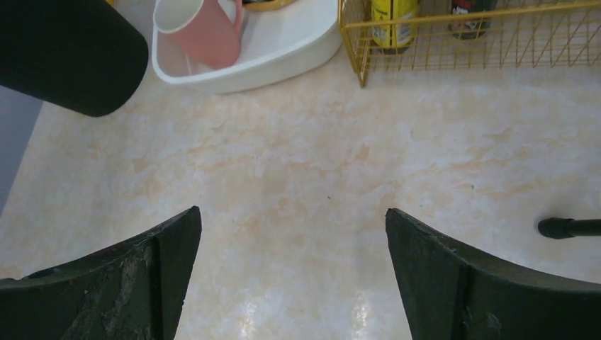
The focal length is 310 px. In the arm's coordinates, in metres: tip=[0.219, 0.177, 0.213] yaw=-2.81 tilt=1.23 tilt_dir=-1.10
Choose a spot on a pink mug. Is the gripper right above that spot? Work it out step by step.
Pink mug: pixel (193, 21)
Where the gripper would land: (365, 249)
Gap right in the picture ≈ -0.168 m
Gap up in the picture ≈ 0.263 m
Picture right, in the arm's axes = (cos(yaw), sin(yaw)) = (cos(-2.81), sin(-2.81)) = (-0.946, -0.326)
Picture up, in the arm's axes = (-sin(yaw), cos(yaw)) = (0.326, -0.946)
Move = gap right · picture right + gap up · picture up = -0.168 · (-0.946, -0.326) + 0.263 · (0.326, -0.946) = (0.245, -0.194) m
New position = tip + move = (0.219, 0.177) + (0.245, -0.194) = (0.464, -0.017) m
Distance to move = √(0.245² + (-0.194)²) = 0.313 m
Lined up (within 0.02 m)? 0.313 ≥ 0.02, so no
